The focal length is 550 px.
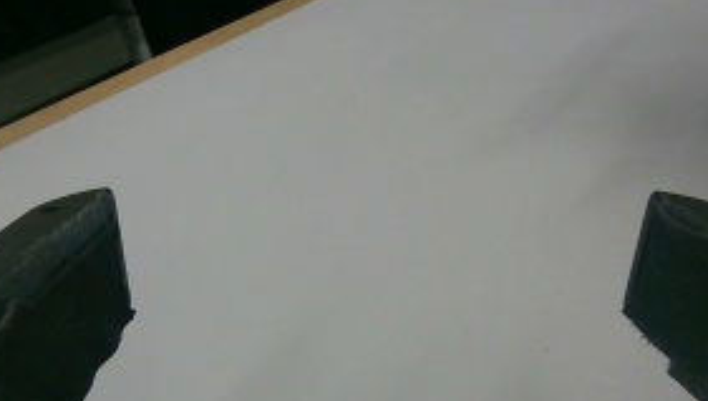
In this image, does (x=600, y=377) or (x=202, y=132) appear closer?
(x=600, y=377)

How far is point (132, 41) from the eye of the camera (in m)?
1.768

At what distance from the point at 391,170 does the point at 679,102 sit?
180 mm

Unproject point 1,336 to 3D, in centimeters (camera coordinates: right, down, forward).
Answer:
(-4.1, 1.6, 6.1)

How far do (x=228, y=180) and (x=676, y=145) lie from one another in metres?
0.247

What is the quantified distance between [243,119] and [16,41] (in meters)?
1.867

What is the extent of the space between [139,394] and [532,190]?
203 millimetres

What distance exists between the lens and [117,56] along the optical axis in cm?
180.0

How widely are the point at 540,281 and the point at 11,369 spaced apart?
0.201 meters

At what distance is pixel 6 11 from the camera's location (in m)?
1.787

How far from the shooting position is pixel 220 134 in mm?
369

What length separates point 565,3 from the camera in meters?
0.507

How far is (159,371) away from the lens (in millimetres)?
205

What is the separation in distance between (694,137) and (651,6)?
228mm

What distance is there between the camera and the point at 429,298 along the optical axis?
0.223 metres

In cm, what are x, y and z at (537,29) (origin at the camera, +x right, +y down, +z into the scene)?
(15.0, -14.0, 46.1)

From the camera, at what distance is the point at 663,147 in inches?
11.68

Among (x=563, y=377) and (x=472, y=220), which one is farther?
(x=472, y=220)

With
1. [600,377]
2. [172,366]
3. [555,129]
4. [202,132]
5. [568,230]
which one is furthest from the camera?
[202,132]

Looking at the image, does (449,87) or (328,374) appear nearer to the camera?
(328,374)

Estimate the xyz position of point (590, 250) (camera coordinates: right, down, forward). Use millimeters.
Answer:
(102, 22, 237)

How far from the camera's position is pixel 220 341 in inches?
8.47

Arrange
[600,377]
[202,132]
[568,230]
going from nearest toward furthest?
[600,377], [568,230], [202,132]
